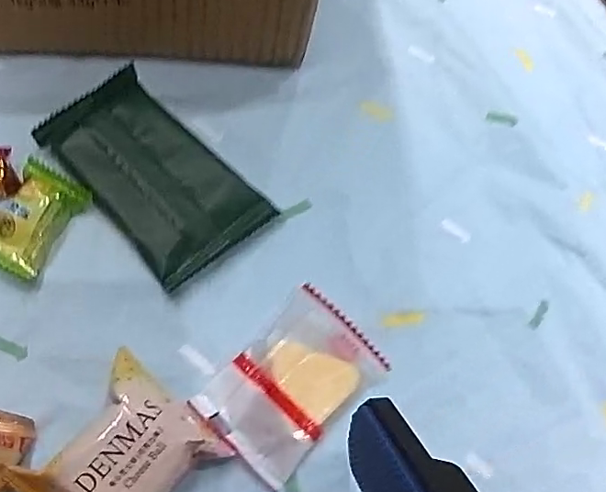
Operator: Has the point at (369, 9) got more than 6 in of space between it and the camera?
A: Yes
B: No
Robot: A
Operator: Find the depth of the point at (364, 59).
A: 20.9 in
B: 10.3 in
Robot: B
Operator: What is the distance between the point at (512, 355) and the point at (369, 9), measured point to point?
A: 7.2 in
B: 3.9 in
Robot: A
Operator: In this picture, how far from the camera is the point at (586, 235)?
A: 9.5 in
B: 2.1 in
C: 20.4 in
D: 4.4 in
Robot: A
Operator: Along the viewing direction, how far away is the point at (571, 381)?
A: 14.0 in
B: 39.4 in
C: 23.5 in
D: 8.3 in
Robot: D
